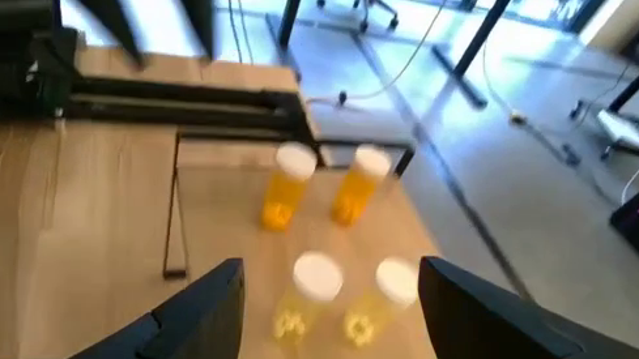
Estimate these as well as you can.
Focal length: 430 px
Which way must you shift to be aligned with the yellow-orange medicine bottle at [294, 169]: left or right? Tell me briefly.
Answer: For the yellow-orange medicine bottle at [294, 169], it's left.
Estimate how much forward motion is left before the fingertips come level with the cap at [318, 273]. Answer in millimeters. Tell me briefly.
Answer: Approximately 92 mm.
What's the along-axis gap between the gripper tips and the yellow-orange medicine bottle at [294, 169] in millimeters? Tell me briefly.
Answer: 160 mm.
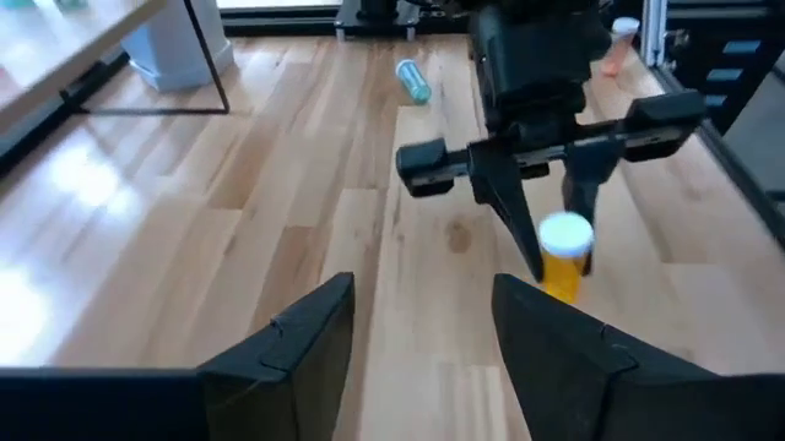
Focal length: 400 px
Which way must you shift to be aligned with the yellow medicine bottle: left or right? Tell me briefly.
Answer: For the yellow medicine bottle, it's right.
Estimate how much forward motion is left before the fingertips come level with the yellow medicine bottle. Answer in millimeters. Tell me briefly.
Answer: Approximately 115 mm.
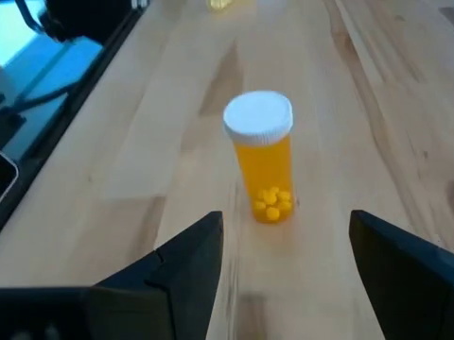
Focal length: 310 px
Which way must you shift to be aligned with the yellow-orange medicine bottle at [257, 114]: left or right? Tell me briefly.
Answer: For the yellow-orange medicine bottle at [257, 114], it's left.
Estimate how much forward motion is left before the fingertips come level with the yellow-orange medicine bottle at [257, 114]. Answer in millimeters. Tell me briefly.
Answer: Approximately 18 mm.
